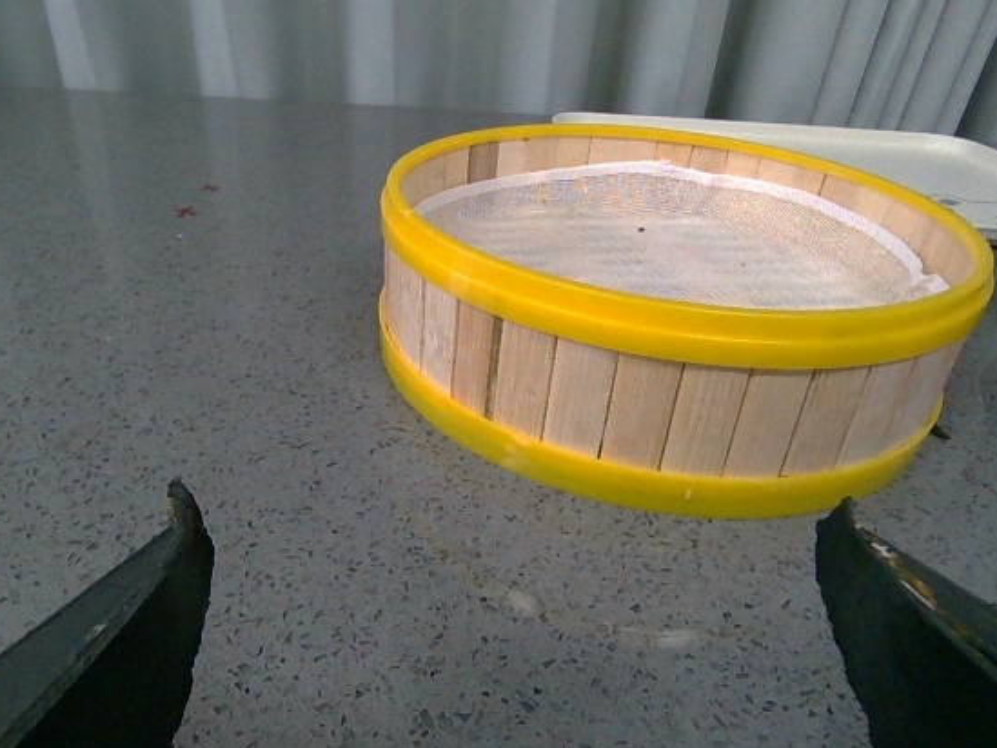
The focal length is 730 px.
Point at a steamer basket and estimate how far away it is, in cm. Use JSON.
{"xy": [694, 409], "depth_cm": 19.9}
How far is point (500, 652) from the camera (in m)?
0.172
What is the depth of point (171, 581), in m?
0.084
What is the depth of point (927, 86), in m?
0.708
